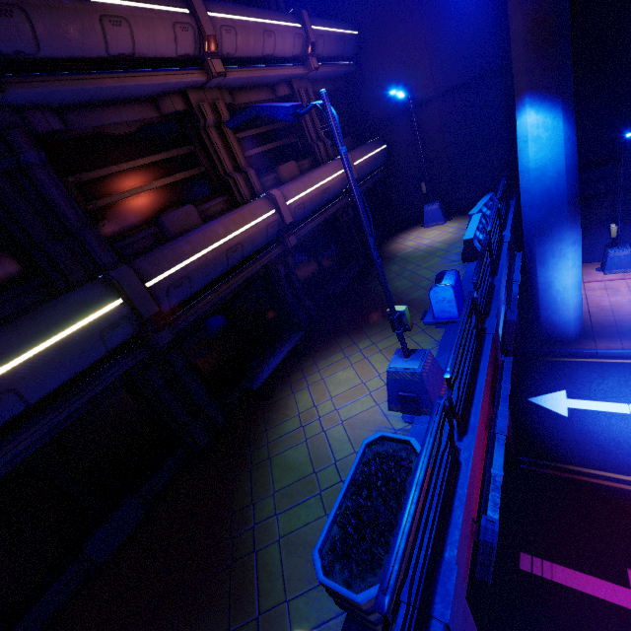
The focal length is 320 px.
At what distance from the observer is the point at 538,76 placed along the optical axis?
10227mm

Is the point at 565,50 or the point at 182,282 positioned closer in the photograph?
the point at 182,282

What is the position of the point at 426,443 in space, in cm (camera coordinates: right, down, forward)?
(139, 160, 396)

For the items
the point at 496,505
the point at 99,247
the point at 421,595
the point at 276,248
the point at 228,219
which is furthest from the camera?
the point at 276,248

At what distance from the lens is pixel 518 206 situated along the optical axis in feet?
51.0

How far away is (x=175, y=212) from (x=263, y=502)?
674 cm

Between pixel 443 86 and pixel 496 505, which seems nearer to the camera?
pixel 496 505

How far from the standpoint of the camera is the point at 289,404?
26.9ft

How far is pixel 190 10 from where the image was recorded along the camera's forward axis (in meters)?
7.21

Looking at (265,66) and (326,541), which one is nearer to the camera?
(326,541)

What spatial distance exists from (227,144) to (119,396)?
725 cm

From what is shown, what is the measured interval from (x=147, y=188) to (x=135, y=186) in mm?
245

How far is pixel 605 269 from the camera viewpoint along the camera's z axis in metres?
14.4

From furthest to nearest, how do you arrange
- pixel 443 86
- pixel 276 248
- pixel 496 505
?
pixel 443 86 > pixel 276 248 > pixel 496 505

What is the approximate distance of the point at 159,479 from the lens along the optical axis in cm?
721

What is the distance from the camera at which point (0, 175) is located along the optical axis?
17.0 ft

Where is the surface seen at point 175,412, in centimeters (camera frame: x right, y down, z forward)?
(-326, 227, 738)

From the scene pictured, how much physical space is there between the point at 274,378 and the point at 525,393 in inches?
345

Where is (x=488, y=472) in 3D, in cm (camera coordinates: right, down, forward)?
(269, 245, 491)

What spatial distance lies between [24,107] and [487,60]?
16.7 metres

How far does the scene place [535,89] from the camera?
10.3 m

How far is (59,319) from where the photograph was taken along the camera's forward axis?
5098mm

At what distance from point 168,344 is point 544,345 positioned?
524 inches
